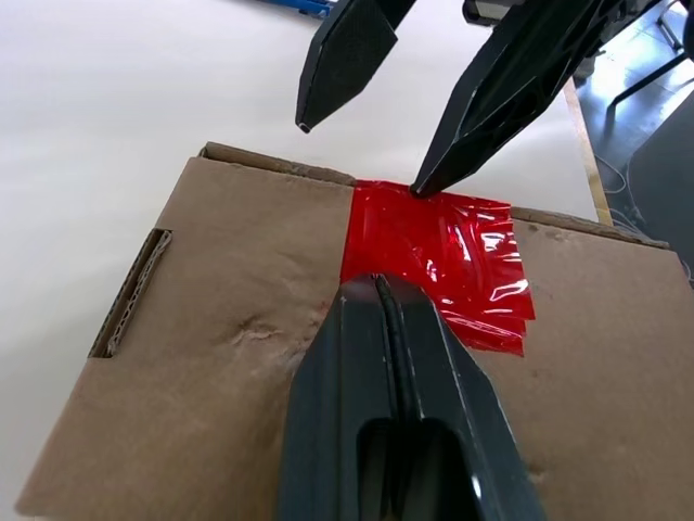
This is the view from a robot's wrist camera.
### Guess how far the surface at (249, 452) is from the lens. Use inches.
Approx. 3.1 inches

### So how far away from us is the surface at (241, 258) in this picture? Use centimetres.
Approx. 10.3 centimetres

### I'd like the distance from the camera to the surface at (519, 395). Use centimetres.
Approx. 9.4 centimetres

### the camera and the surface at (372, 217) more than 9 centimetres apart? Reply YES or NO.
YES

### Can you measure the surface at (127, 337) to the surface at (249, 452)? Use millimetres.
Approx. 35 millimetres

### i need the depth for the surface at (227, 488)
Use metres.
Approx. 0.074 metres

